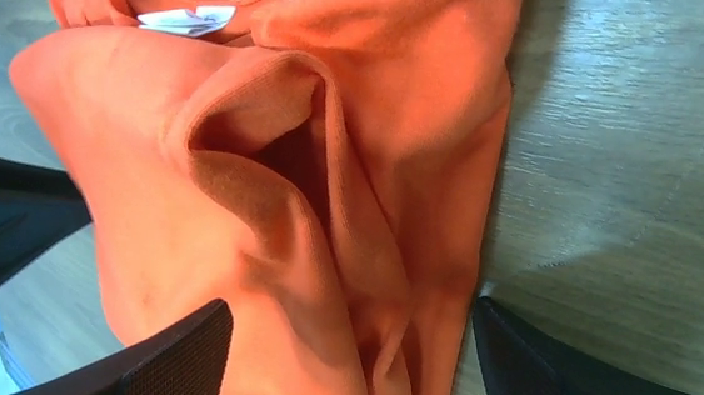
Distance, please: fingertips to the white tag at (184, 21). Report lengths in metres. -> 0.116 metres
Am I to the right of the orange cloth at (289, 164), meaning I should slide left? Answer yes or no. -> yes
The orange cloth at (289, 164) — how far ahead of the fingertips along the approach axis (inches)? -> 0.5 inches
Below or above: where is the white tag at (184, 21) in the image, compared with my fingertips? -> above
